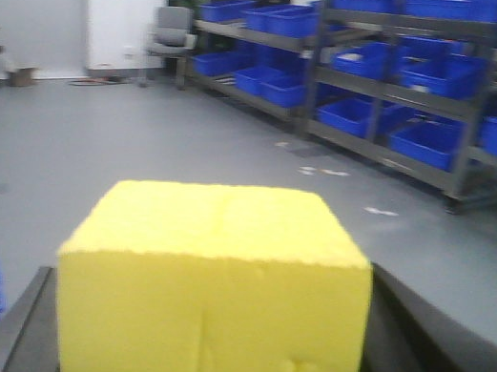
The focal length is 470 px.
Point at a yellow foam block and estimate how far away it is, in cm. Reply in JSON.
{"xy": [218, 241], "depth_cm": 7.9}
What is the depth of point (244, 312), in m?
0.08
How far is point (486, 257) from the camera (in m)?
2.08
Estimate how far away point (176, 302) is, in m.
0.08
